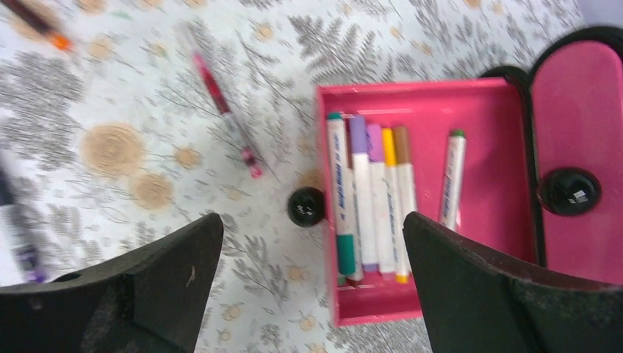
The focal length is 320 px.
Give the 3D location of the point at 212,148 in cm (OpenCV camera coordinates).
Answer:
(-8.6, -2.6, 26.8)

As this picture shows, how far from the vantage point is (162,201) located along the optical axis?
25.3cm

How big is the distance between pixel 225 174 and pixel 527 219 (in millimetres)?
255

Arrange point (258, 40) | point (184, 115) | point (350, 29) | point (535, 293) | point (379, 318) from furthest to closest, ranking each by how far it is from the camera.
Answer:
point (350, 29), point (258, 40), point (184, 115), point (379, 318), point (535, 293)

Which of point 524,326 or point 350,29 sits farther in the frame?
point 350,29

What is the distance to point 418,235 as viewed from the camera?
12.9cm

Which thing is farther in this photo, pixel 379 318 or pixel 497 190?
pixel 497 190

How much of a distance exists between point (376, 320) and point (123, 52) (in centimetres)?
28.1

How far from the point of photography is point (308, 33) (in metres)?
0.302

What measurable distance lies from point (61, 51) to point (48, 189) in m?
0.103

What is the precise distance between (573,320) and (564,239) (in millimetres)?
191

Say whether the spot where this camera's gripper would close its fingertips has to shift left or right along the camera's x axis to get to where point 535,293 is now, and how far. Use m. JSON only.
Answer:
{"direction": "right", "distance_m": 0.043}

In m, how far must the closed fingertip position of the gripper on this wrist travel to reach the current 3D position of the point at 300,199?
0.080

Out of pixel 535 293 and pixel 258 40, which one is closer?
pixel 535 293

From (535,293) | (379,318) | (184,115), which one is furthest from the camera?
(184,115)

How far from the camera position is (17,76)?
225mm

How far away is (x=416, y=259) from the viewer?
5.14 inches

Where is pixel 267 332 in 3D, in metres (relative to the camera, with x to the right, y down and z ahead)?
(-0.041, 0.133, 0.276)

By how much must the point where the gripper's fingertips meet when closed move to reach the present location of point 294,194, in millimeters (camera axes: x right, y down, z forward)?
(-14, -8, 84)

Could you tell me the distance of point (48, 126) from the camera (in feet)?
0.753

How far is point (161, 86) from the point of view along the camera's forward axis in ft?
0.841

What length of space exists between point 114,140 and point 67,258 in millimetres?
92

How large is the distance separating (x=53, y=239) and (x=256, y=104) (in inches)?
7.22

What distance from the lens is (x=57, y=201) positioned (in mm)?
229

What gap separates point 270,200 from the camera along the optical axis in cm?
28.2

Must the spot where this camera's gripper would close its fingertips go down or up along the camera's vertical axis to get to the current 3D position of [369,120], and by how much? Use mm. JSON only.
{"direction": "up", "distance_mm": 66}

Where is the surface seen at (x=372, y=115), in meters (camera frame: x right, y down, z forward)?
(0.047, -0.052, 0.255)
